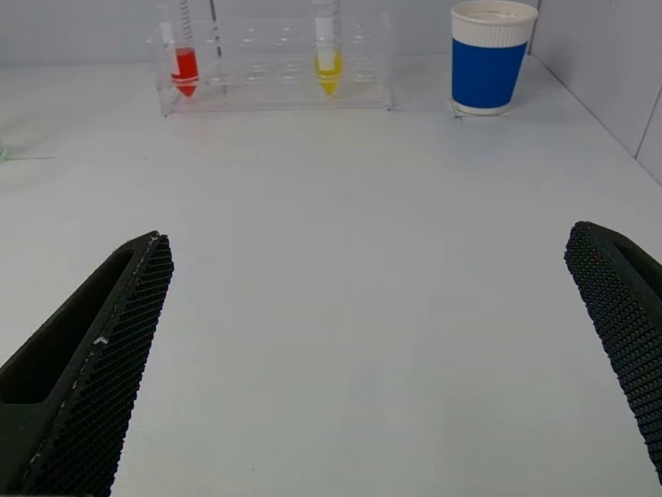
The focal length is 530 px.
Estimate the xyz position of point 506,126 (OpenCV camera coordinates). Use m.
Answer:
(0.166, -0.115, 0.498)

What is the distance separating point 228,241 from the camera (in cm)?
36.0

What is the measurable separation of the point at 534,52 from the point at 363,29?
221 mm

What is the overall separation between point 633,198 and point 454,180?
132 mm

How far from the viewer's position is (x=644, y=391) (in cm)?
9.3

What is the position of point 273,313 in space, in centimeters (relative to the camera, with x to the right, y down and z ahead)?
(-3.3, 3.8, 30.3)

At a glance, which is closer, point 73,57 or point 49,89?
point 49,89

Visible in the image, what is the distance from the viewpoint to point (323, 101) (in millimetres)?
542

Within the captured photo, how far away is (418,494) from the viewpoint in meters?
0.213

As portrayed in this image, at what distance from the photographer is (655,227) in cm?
36.2

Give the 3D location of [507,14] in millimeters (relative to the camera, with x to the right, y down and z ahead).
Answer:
(170, -223, 508)

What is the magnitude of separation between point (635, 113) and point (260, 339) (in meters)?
0.371

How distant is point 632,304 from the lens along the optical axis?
0.097 m

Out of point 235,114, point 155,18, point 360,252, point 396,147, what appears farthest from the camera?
point 155,18

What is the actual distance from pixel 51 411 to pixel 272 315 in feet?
0.746

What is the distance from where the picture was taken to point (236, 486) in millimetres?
218

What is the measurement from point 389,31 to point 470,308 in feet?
1.224

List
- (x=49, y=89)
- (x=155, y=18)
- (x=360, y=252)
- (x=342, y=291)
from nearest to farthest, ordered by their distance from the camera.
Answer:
(x=342, y=291), (x=360, y=252), (x=49, y=89), (x=155, y=18)

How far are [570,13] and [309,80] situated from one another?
291 millimetres

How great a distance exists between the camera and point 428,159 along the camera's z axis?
44.9 cm

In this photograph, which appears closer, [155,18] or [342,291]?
[342,291]

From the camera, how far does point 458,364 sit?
10.55 inches

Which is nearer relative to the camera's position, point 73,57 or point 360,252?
point 360,252
